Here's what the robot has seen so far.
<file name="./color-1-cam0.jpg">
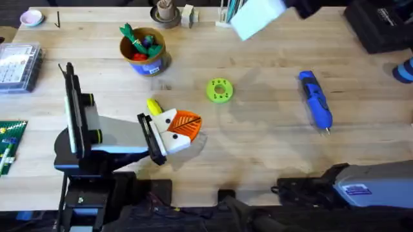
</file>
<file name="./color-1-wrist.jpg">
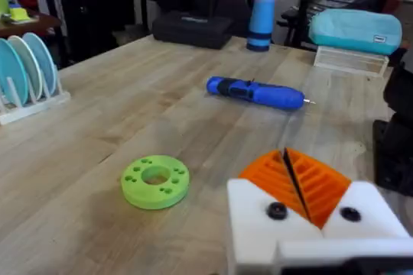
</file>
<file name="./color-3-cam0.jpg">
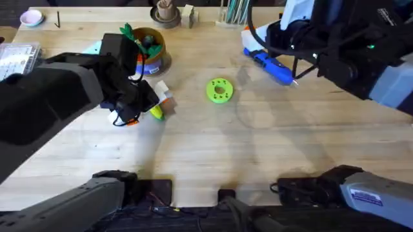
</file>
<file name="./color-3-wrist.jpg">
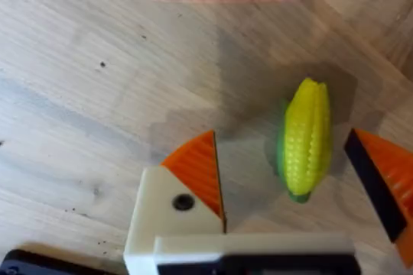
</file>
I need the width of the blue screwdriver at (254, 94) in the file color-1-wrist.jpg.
about 42 mm
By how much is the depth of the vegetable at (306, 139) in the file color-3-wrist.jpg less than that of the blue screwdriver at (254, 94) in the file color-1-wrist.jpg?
386 mm
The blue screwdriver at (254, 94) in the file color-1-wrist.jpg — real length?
about 203 mm
